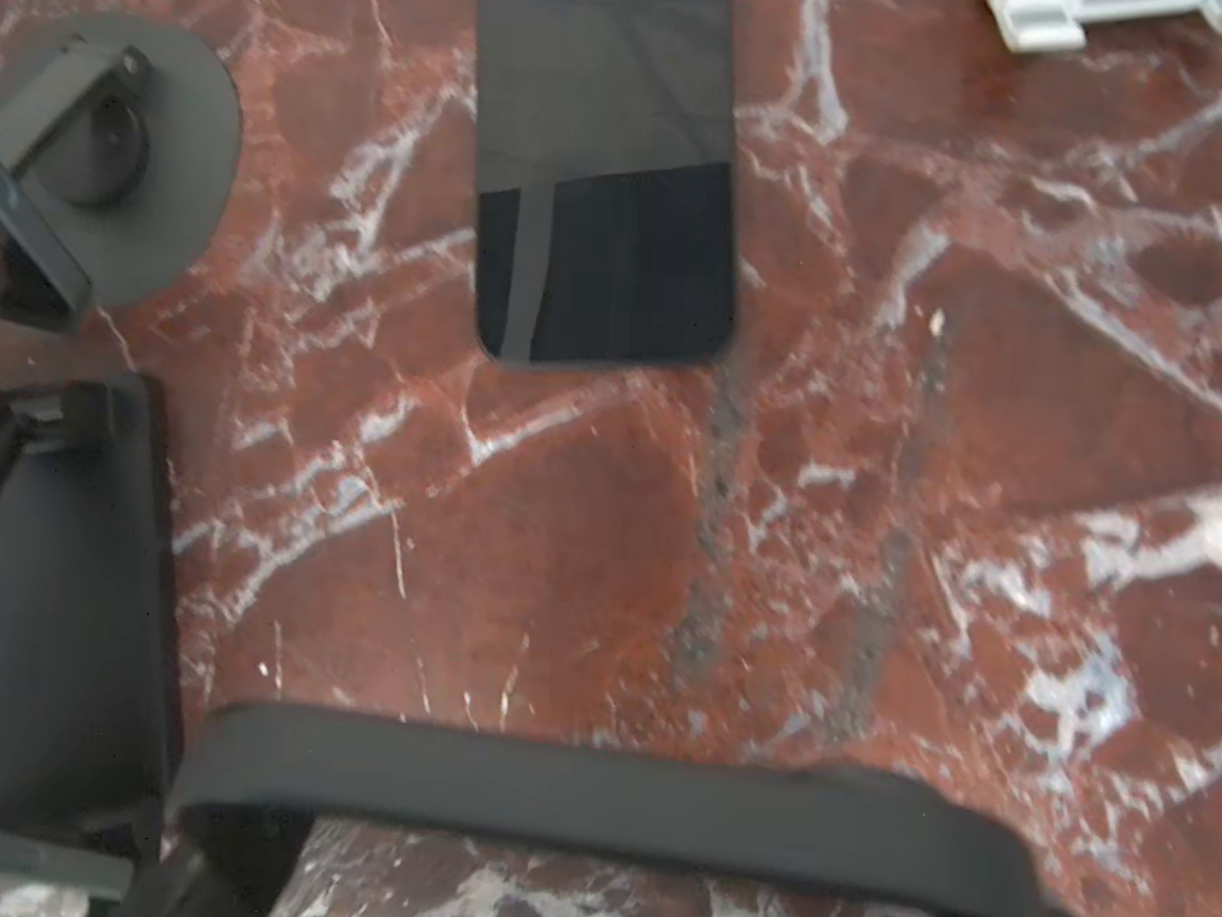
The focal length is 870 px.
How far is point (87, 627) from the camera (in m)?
0.233
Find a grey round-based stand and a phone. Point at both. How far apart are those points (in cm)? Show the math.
Grey round-based stand: pixel (138, 239), depth ≈ 25.3 cm
Phone: pixel (606, 256), depth ≈ 23.6 cm
Offset across the image ≈ 13.6 cm
Depth offset = 25.3 − 23.6 = 1.7 cm
Distance = √(offset across the image² + depth offset²) = √(13.6² + 1.7²) = 13.7 cm
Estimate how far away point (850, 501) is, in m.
0.227
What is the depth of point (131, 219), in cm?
25.4
